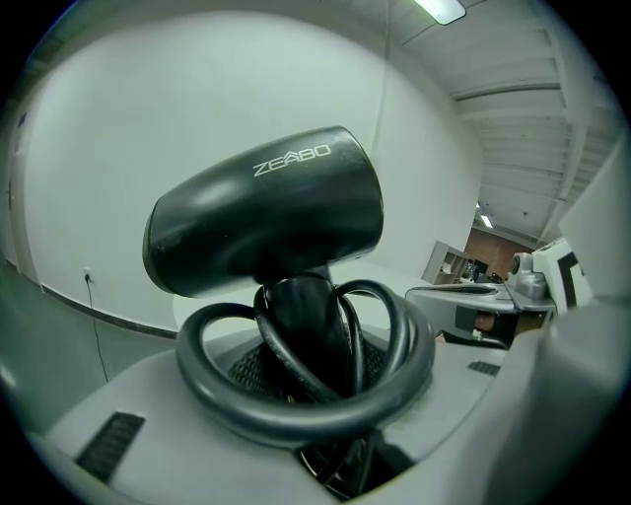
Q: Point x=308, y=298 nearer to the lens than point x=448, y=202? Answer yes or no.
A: Yes.
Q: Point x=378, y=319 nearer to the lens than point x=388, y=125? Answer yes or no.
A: Yes.
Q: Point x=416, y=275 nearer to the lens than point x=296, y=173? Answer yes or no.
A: No.
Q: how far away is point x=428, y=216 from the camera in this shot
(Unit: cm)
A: 106.6 cm or so.
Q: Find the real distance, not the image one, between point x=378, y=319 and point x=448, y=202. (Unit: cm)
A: Just about 150.3 cm.
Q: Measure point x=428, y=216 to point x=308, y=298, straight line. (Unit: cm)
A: Best guess: 140.6 cm.
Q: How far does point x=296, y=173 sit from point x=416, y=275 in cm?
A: That's roughly 155.4 cm.
